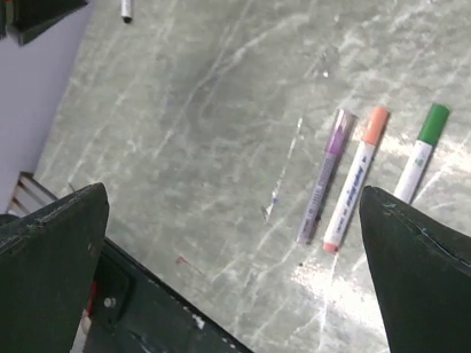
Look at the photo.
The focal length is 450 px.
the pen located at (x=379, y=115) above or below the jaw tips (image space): above
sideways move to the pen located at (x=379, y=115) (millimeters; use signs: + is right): 111
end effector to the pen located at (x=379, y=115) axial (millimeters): 167
